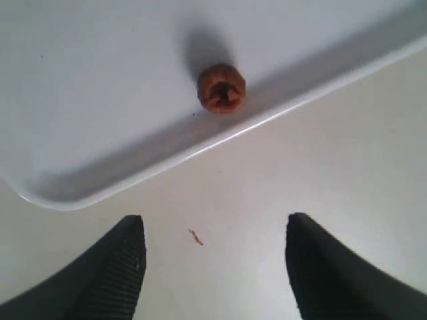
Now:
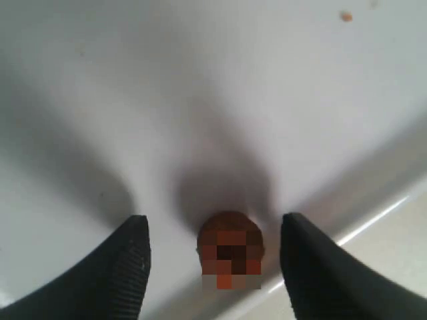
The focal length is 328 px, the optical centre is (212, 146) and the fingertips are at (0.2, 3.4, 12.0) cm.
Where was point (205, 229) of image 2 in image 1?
[202, 76]
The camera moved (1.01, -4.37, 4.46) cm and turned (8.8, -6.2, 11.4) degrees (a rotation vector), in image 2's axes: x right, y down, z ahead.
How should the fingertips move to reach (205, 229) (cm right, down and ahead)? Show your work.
Match in image 1: (202, 76)
Lens distortion: small
Without the rotation = (202, 76) rotated by (-8.8, 6.2, -11.4) degrees = (229, 127)
Disparity in y = 127 - 229 = -102 px
Pixels from centre = 127 - 146 = -19 px
Depth = (focal length * move down - pixels from centre * move ahead) / disparity = (328 * (-4.37) - (-19) * 4.46) / (-102) = (-1433.36 - (-84.74)) / (-102) = -1348.62 / (-102) = 13.2 cm
Right of the camera = (x - centre x) * depth / focal length = (205 - 212) * 13.2 / 328 = -0.3 cm
Down from the camera = (y - centre y) * depth / focal length = (229 - 146) * 13.2 / 328 = 3.3 cm
From the fingertips = (right, down, depth) - fingertips = (-0.3, 3.3, 13.2) - (0.2, 3.4, 12.0) = (-0.5, -0.1, 1.2) cm
Between the fingers? maybe
